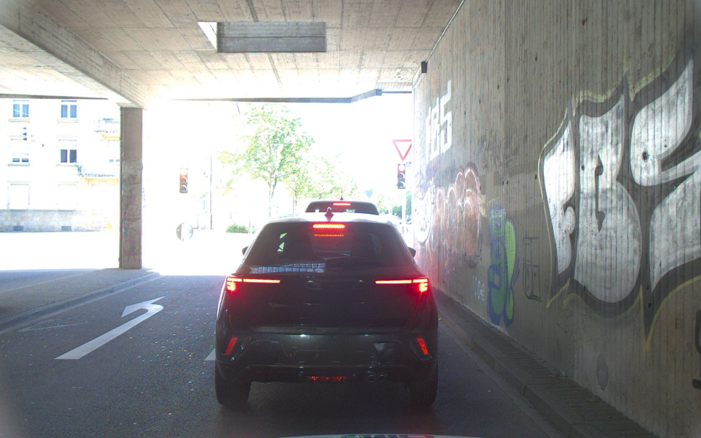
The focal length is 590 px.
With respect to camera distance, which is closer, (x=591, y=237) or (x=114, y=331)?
(x=591, y=237)

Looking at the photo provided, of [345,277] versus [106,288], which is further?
[106,288]

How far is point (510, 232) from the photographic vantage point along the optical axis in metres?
7.35

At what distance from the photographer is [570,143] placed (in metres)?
5.55

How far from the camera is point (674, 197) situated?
3839mm

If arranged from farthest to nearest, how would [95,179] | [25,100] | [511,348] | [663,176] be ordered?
[95,179] → [25,100] → [511,348] → [663,176]

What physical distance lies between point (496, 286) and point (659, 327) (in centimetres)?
394

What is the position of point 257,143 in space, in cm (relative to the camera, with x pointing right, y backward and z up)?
(-889, -5304, 615)

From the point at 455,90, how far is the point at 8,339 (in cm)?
778

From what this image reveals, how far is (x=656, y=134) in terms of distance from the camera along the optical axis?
4051mm

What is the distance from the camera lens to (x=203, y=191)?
58.7 m

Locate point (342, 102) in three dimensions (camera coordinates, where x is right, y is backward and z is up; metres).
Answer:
(-0.41, -17.65, 3.24)

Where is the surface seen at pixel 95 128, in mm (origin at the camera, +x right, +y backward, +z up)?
(-20751, -46914, 6592)

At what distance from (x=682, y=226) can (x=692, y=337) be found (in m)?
0.66

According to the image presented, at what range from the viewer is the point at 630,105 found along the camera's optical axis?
4.45 meters

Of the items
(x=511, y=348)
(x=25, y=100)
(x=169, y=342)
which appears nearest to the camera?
(x=511, y=348)

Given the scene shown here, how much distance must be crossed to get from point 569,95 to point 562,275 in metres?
1.65

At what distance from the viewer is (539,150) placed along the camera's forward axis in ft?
20.9

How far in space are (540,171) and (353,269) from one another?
9.69 ft

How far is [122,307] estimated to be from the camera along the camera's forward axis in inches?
376

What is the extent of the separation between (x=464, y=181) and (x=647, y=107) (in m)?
5.80

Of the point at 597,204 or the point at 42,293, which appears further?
the point at 42,293

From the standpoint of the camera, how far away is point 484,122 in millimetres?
8595
